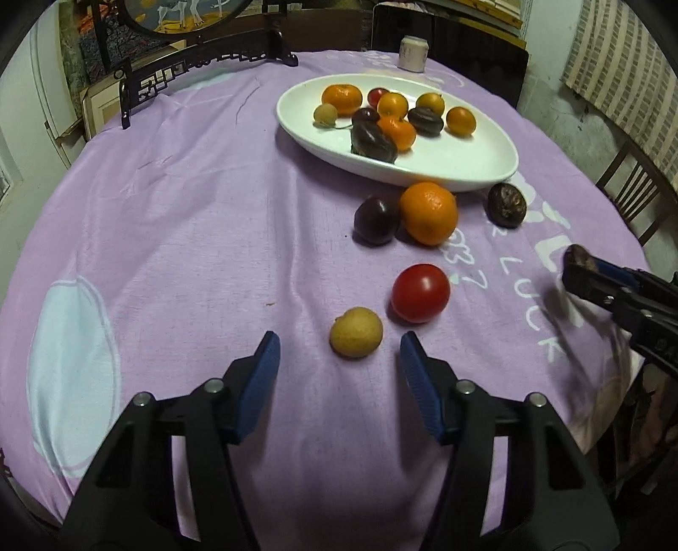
Question: How far from the camera would you say the small yellow longan at <356, 332> is (inches)?
Answer: 4.6 in

Question: Tell me the distance from the viewpoint to the cherry tomato at <420, 293>. In inches, please.
Answer: 4.8 in

Question: What is the distance between the camera and the tangerine at <429, 212> (inches)?
Answer: 5.7 in

Question: am i right that the point at <326, 313> is further from camera than the point at <399, 228>
True or false?
Answer: false

Question: Distance from camera: which is greater, the point at <474, 208> or the point at <252, 435>?
Answer: the point at <474, 208>

Question: I need to know which is nearer the camera, the point at <182, 170> or the point at <200, 335>.
Answer: the point at <200, 335>

